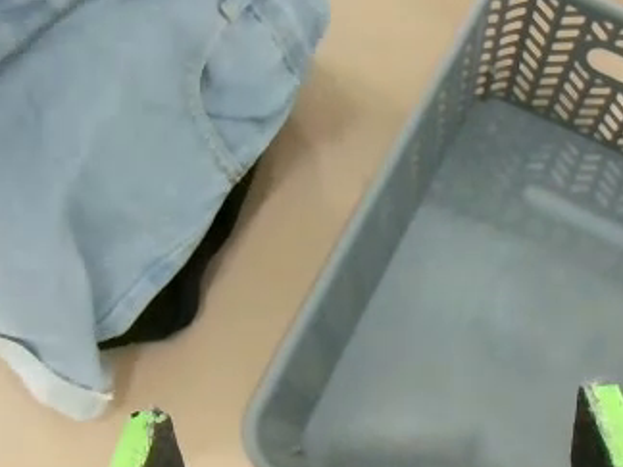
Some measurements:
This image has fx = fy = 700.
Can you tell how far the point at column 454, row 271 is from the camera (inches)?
16.9 inches
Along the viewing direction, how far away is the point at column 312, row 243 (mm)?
450 millimetres
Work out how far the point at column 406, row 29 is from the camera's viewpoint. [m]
0.504 metres
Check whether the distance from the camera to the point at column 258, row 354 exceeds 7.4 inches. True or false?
true
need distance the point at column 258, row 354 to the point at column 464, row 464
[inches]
5.6 inches
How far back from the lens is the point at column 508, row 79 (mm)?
449 millimetres
